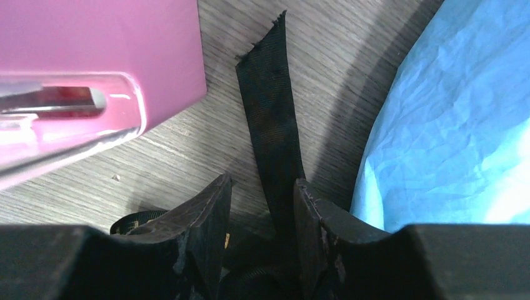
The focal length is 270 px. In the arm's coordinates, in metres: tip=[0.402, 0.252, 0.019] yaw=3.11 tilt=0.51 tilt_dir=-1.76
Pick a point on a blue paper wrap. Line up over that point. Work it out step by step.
Blue paper wrap: pixel (444, 171)
Going straight down, the gripper lands at: (260, 178)
Offset right in the picture ≈ 0.060 m
Offset up in the picture ≈ 0.030 m
Picture right, in the arm's axes = (cos(yaw), sin(yaw)) = (cos(3.11), sin(3.11)) = (-1.000, 0.032)
Picture up, in the arm's axes = (-sin(yaw), cos(yaw)) = (-0.032, -1.000)
Move = offset right × picture right + offset up × picture up = 0.060 × (-1.000, 0.032) + 0.030 × (-0.032, -1.000) = (-0.061, -0.028) m
Goal = tip + move = (0.402, 0.252) + (-0.061, -0.028) = (0.341, 0.224) m
Distance to move = √((-0.061)² + (-0.028)²) = 0.067 m
Lined up before moving (within 0.02 m)? 0.067 ≥ 0.02, so no
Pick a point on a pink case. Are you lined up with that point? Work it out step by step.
Pink case: pixel (118, 47)
Going straight down, the gripper lands at: (260, 178)
Offset right in the picture ≈ -0.035 m
Offset up in the picture ≈ 0.070 m
Picture right, in the arm's axes = (cos(yaw), sin(yaw)) = (cos(3.11), sin(3.11)) = (-1.000, 0.032)
Picture up, in the arm's axes = (-sin(yaw), cos(yaw)) = (-0.032, -1.000)
Move = offset right × picture right + offset up × picture up = -0.035 × (-1.000, 0.032) + 0.070 × (-0.032, -1.000) = (0.033, -0.071) m
Goal = tip + move = (0.402, 0.252) + (0.033, -0.071) = (0.435, 0.181) m
Distance to move = √(0.033² + (-0.071)²) = 0.078 m
Lined up (within 0.02 m)? 0.078 ≥ 0.02, so no
